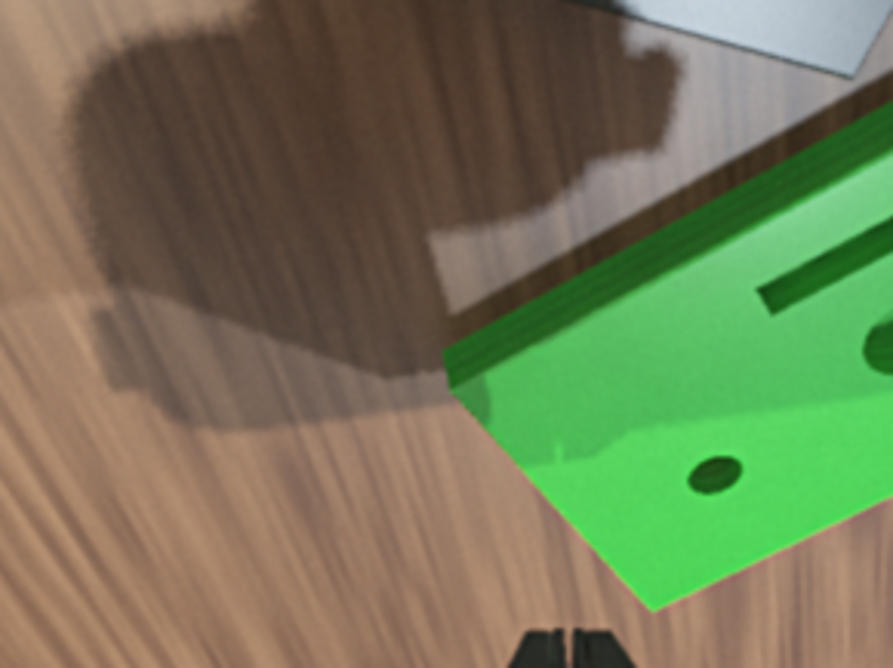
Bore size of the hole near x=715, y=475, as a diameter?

1cm

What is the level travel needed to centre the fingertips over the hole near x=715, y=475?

3cm

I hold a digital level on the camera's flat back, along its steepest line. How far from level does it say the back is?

42°

